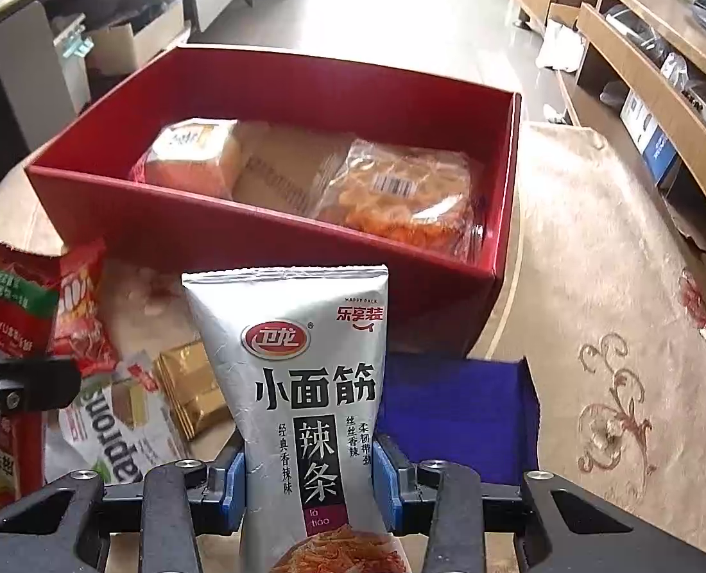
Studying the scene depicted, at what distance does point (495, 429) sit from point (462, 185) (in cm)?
14.5

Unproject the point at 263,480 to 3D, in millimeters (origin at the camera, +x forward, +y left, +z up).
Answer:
(118, 23, -51)

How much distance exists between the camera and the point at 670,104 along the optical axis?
18.71 inches

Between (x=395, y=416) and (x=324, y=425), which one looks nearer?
(x=324, y=425)

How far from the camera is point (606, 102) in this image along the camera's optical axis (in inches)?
31.26

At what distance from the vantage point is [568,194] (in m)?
0.337

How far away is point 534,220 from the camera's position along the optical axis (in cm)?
31.6

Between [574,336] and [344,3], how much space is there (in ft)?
5.110

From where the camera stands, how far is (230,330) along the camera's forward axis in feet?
0.414

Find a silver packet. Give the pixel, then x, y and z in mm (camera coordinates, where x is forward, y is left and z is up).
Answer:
(298, 362), at (131, 15, -21)

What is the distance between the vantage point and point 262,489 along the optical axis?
0.385ft

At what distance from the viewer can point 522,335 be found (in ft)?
0.845

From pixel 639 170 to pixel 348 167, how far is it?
0.609 metres

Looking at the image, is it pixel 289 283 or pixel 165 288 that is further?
pixel 165 288

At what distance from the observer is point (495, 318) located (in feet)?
0.866

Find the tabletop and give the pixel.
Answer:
[606, 298]

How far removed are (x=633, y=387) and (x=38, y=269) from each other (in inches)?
11.46

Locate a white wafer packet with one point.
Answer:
(118, 426)

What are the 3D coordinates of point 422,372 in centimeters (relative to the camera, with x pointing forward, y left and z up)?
(23.3, -3.5, -4.2)

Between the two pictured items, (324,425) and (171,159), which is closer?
(324,425)

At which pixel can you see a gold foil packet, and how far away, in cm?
(189, 384), 22.2 cm

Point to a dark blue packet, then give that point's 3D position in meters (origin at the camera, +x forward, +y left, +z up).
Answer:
[452, 413], at (0.219, -0.048, -0.059)
